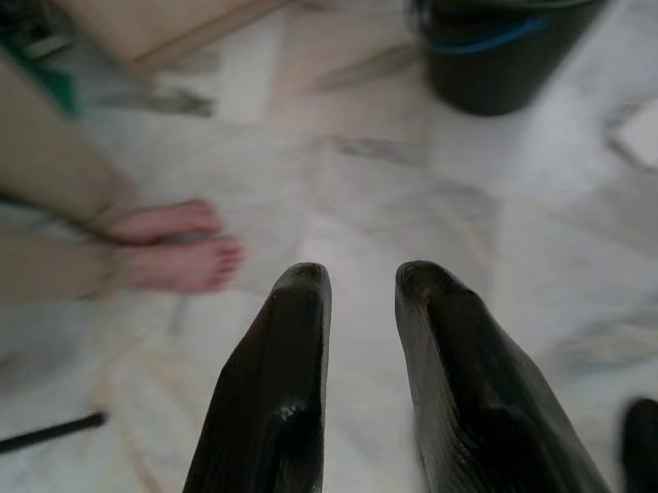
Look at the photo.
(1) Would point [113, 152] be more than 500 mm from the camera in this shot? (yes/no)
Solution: Yes.
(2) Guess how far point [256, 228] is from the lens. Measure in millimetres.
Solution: The estimated depth of point [256, 228] from the camera is 778 mm.
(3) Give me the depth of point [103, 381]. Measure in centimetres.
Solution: The camera sees point [103, 381] at a depth of 77.2 cm.
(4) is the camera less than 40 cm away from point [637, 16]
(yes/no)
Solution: No.
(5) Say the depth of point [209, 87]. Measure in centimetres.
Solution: Point [209, 87] appears at a camera distance of 84.8 cm.
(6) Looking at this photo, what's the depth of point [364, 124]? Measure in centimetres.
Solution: Measured from the camera, point [364, 124] is 80.1 cm away.
